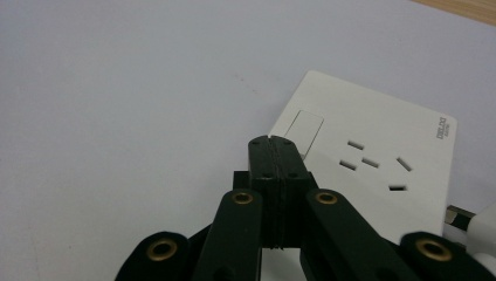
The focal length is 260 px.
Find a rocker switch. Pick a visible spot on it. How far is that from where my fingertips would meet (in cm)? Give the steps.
Where the fingertips would meet: pixel (267, 155), depth ≈ 11.2 cm
Rocker switch: pixel (307, 128), depth ≈ 13.3 cm
Ahead = object depth - fingertip depth = 13.3 - 11.2 = 2.1 cm
Right of the fingertips ≈ 2.2 cm
Down from the fingertips ≈ -1.3 cm
Distance = sqrt(ahead^2 + right^2 + down^2) = sqrt(2.1^2 + 2.2^2 + (-1.3)^2) = 3.3 cm
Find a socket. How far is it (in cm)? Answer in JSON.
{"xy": [372, 163], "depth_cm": 12.1}
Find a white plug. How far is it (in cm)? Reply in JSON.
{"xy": [480, 231], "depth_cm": 9.6}
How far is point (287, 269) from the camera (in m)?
0.106
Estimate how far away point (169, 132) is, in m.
0.165
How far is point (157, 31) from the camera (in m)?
0.228
